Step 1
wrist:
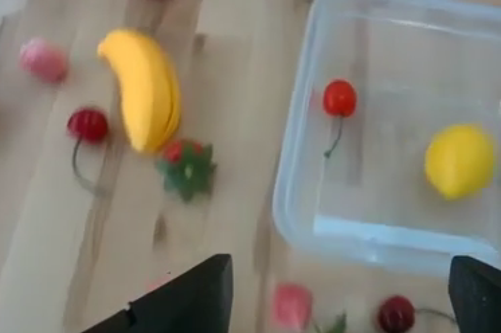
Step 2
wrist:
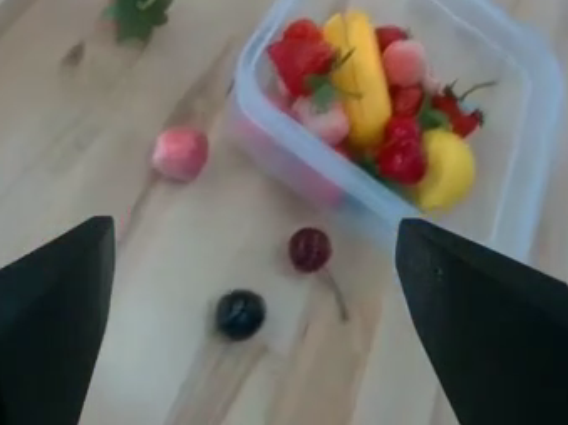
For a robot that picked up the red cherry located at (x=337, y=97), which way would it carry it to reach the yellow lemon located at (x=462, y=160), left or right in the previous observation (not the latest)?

right

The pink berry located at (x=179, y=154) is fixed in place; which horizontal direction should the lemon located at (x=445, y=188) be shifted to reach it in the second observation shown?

left

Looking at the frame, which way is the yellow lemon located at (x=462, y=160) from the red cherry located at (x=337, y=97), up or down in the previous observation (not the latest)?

down

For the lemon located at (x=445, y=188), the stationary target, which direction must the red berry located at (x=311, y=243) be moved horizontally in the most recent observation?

right

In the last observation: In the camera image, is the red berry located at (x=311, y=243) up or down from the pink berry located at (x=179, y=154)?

down

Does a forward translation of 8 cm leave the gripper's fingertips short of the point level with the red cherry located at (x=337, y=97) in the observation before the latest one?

Yep.

